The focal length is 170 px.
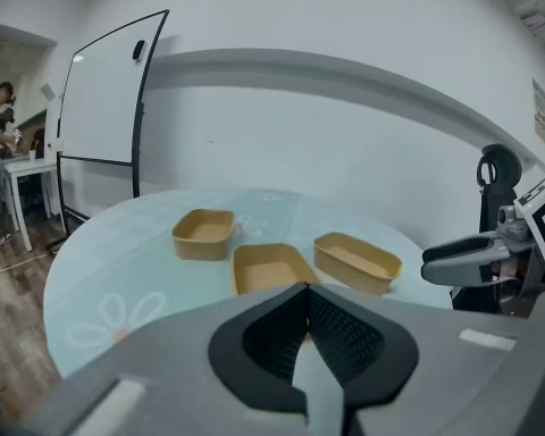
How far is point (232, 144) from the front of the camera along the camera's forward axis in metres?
0.977

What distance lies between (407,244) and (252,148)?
2.966 feet

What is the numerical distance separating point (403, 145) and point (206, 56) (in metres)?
1.302

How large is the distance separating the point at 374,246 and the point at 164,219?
0.546 metres

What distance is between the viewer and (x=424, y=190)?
81.2 centimetres

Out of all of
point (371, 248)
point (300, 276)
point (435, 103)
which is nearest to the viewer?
point (300, 276)

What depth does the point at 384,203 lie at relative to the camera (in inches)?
35.38

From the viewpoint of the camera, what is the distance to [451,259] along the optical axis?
0.379 feet

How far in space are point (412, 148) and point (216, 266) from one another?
1144mm

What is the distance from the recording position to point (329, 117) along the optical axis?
0.814 m

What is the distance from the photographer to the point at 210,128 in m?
0.971

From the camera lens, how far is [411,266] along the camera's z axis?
32.7 cm

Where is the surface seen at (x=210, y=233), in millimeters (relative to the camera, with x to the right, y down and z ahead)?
(-151, 38, 421)

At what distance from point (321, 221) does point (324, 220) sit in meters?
0.015

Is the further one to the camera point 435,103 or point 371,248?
point 435,103

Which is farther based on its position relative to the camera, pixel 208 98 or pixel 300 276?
pixel 208 98

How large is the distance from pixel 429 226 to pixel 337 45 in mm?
1257

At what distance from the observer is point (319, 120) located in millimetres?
833

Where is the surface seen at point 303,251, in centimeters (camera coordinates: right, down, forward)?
(7.0, 7.8, 39.0)

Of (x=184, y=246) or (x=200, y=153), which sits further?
(x=200, y=153)

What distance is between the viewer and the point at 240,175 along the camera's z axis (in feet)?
3.366

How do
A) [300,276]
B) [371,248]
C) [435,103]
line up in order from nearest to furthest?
[300,276] < [371,248] < [435,103]

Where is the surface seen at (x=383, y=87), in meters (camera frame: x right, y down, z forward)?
(0.609, -0.753, 0.684)
